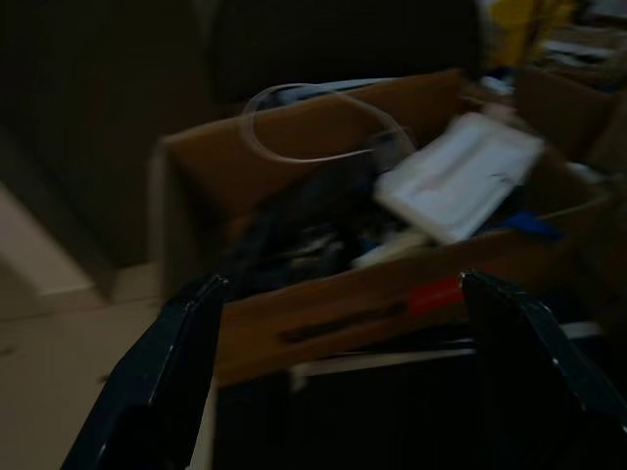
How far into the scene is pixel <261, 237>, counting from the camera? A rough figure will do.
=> 51 cm
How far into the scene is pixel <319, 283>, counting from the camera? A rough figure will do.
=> 36 cm
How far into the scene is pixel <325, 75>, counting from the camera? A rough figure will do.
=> 60 cm
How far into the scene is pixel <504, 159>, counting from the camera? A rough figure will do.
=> 44 cm
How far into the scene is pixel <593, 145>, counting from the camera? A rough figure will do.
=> 100 cm
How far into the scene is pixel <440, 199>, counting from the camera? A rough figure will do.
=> 41 cm
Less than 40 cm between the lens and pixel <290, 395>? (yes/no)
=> no
